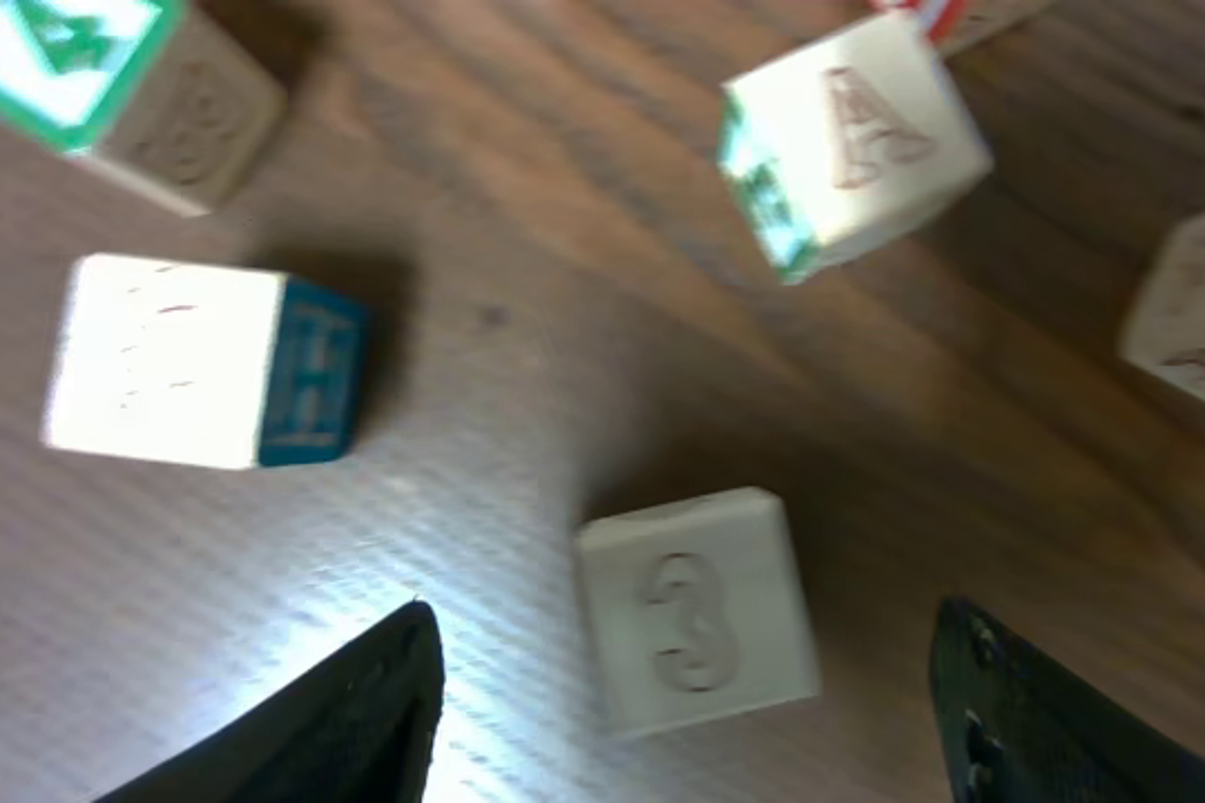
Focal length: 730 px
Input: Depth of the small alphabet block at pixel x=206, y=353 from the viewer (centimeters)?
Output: Approximately 10.7 centimeters.
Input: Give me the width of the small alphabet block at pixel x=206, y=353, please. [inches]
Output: 1.2 inches wide.
